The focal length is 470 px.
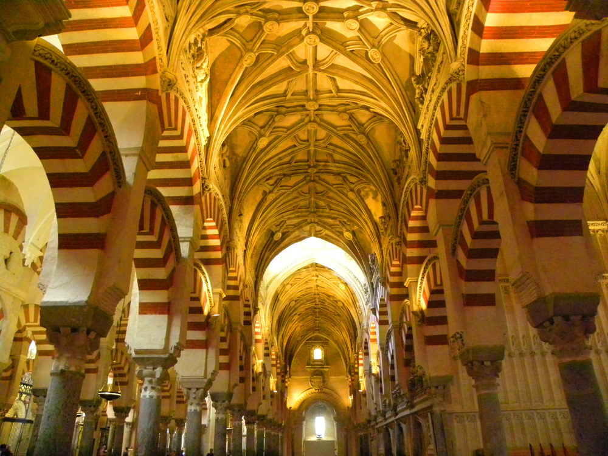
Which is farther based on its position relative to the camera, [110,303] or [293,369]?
[293,369]

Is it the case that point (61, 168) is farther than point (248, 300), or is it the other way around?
point (248, 300)

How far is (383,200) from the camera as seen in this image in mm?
12672

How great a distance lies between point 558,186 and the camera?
4992mm

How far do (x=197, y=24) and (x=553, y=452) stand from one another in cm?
961

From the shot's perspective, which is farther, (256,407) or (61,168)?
(256,407)

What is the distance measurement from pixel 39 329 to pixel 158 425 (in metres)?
5.68

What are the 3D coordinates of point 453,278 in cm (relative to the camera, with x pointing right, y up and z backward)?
(223, -76, -708)

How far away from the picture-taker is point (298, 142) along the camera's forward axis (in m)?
13.5

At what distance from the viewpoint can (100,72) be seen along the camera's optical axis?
6180 mm

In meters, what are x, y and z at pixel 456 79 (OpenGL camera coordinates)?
(2.09, 2.03, -6.51)

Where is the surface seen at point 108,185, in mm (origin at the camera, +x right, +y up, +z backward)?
(-2159, 473, -5246)

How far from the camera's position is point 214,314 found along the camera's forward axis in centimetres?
954

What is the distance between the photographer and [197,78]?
8359 millimetres

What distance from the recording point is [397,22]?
28.0 feet

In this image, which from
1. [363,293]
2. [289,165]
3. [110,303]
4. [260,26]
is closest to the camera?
[110,303]

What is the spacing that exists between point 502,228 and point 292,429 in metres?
30.9

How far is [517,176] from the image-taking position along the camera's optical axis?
17.0 feet

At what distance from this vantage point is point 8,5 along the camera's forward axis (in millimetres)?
2838

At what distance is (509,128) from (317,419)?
115 ft

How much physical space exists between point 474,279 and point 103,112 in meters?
5.36

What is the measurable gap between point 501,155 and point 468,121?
0.98 metres

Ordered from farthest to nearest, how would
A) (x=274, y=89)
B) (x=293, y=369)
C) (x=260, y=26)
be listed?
(x=293, y=369)
(x=274, y=89)
(x=260, y=26)
